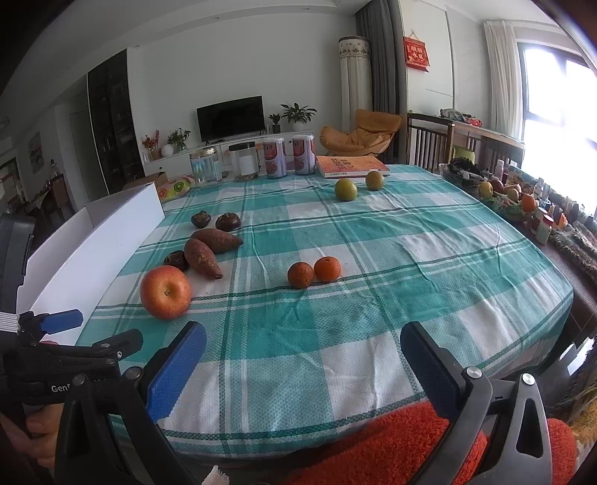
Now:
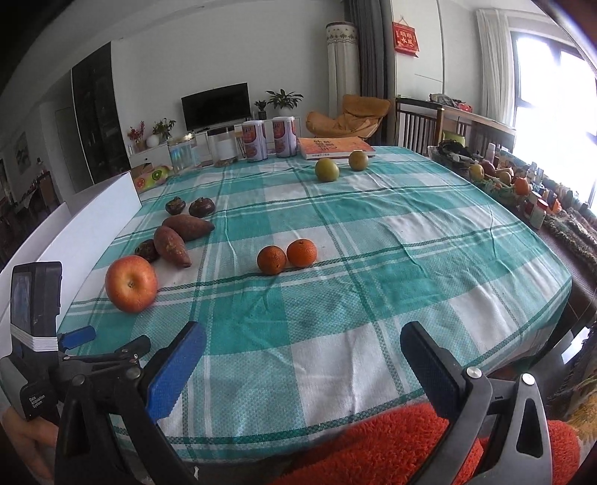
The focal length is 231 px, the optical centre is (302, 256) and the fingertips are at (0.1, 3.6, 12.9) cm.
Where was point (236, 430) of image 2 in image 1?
[271, 425]
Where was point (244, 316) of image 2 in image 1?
[277, 325]
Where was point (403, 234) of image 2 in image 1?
[417, 252]
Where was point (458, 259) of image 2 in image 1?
[466, 275]
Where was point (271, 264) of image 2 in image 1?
[301, 279]
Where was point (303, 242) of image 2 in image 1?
[329, 259]
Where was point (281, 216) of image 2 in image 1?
[305, 234]
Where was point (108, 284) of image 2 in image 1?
[144, 292]
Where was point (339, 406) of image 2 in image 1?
[363, 402]
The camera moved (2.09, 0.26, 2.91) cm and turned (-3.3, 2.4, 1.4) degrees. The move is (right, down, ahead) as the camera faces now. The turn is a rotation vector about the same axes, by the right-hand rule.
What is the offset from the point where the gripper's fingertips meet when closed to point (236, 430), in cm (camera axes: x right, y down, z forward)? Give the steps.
Match in image 1: (271, 425)
Lens distortion: too large to triangulate
Estimated depth ~ 13.1 cm
Right of the camera ~ -4.9 cm
Down from the camera ~ 13.0 cm
From the fingertips = (right, down, depth) - fingertips = (-4.9, 13.0, 13.1) - (0.1, 3.6, 12.9) = (-5.0, 9.4, 0.2) cm
If I closed now, would that point be between the fingertips? no
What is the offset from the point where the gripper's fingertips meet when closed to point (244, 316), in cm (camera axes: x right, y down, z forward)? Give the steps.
Match in image 1: (277, 325)
Lens distortion: too large to triangulate
Estimated depth ~ 21.4 cm
Right of the camera ~ -5.6 cm
Down from the camera ~ 5.9 cm
From the fingertips = (right, down, depth) - fingertips = (-5.6, 5.9, 21.4) - (0.1, 3.6, 12.9) = (-5.7, 2.3, 8.5) cm
If I closed now, would that point be between the fingertips? no
